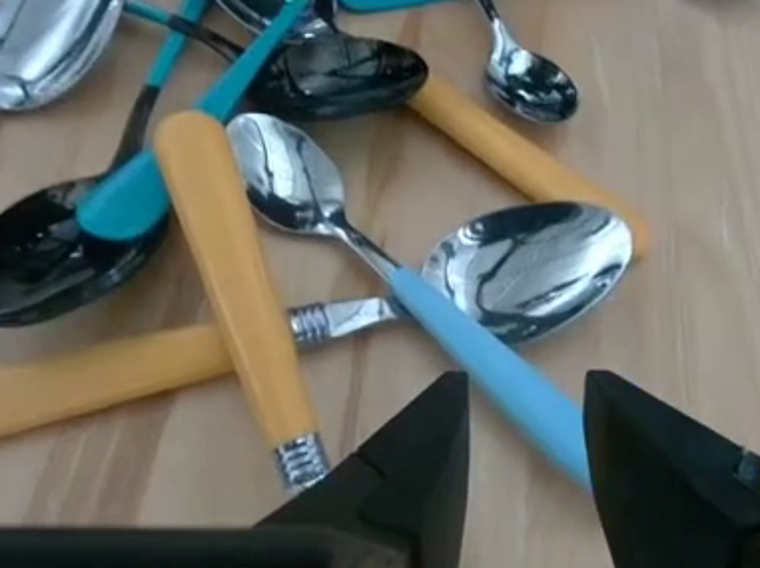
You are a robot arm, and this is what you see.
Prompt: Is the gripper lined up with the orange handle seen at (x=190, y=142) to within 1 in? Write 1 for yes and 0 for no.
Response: 0

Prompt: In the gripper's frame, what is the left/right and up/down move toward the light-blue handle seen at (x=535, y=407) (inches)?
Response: 0.3 in right and 1.2 in down.

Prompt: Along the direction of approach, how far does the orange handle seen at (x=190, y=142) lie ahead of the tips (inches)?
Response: ~3.0 in.

